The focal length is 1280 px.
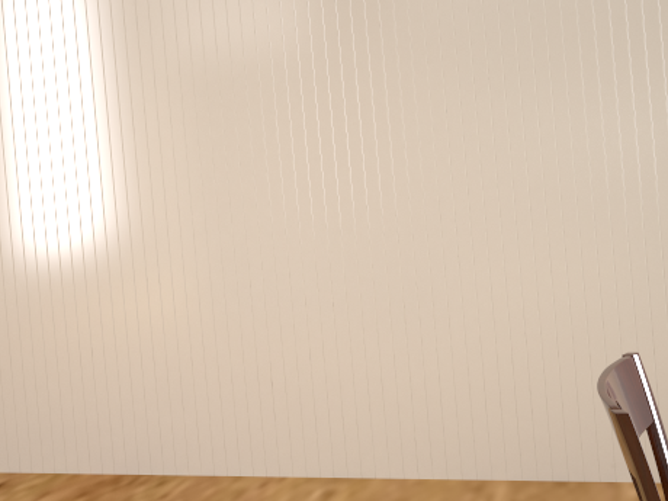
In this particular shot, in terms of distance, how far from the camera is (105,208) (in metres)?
4.81

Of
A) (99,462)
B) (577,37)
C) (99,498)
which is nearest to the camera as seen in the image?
(577,37)

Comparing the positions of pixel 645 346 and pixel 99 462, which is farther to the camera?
pixel 99 462

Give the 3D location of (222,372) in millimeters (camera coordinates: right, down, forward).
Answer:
(-412, 448, 4770)

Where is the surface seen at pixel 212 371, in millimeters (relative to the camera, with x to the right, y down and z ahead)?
(-450, 444, 4778)

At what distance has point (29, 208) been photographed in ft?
16.1

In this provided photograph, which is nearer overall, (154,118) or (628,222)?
(628,222)

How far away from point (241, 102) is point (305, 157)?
12.2 inches

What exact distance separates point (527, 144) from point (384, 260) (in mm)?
641

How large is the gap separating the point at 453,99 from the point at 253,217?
33.1 inches

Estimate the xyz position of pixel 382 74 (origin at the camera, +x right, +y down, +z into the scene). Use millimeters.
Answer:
(169, -613, 4482)

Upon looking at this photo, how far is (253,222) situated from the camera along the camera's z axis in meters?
4.67

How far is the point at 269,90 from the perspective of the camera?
15.1ft

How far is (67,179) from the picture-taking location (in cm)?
484

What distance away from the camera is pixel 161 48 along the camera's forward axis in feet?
15.3

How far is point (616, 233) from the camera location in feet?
14.3

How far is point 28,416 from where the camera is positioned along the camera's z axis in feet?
16.4

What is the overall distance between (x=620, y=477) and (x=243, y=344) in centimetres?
137

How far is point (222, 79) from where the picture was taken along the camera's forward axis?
4.63 meters

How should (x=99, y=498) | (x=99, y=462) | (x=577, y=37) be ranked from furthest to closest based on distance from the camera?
1. (x=99, y=462)
2. (x=99, y=498)
3. (x=577, y=37)

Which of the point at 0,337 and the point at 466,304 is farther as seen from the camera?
the point at 0,337

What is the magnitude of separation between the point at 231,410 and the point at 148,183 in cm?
89

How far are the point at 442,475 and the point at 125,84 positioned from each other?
5.94 ft
